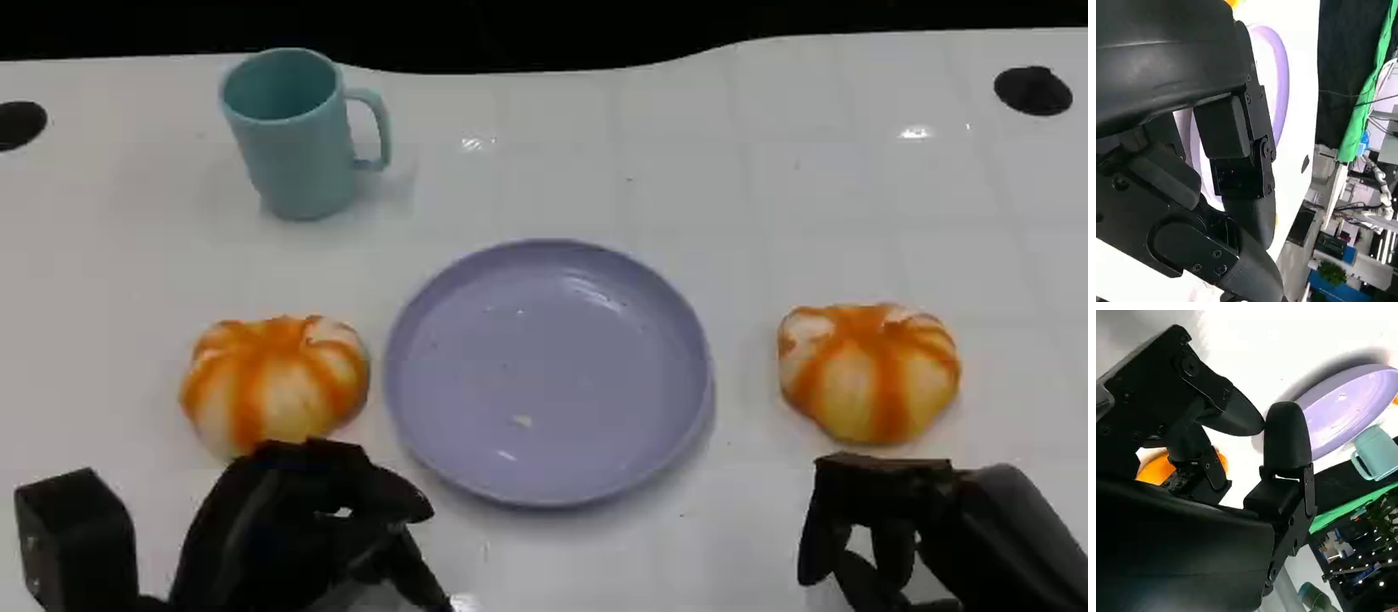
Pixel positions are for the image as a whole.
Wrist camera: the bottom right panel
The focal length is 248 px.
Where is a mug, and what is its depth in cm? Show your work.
Pixel: (1379, 455)
Endpoints: (1356, 470), (1393, 440)
Apparent size = √((1393 − 1356)² + (470 − 440)²) = 48 px
True size ≈ 9.3 cm
Distance from the camera = focal length × true size ÷ apparent size = 248 × 9.3 ÷ 48 = 48.1 cm
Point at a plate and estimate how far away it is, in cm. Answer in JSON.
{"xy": [1347, 404], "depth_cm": 32.7}
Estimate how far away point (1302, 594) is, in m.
1.373
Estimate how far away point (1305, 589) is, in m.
1.385
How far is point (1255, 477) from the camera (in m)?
0.414
